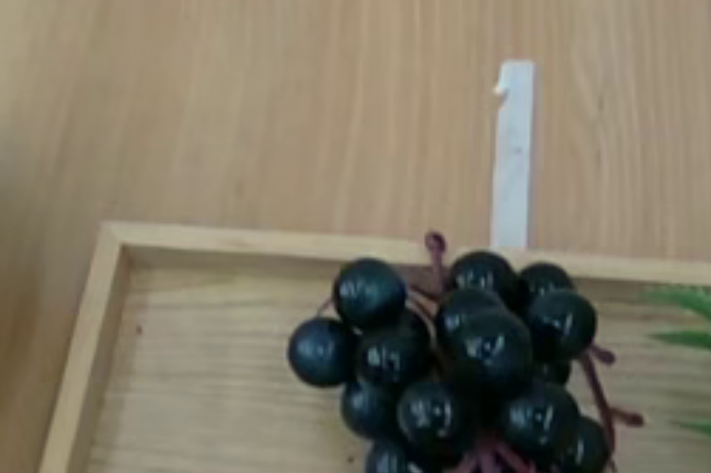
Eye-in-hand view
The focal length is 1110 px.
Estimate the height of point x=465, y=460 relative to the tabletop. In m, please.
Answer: Its height is 0.041 metres.
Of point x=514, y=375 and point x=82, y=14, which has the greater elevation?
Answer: It's point x=514, y=375.
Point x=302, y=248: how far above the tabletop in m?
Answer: It's 0.024 metres up.
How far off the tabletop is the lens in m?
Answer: The camera is at 0.323 metres.
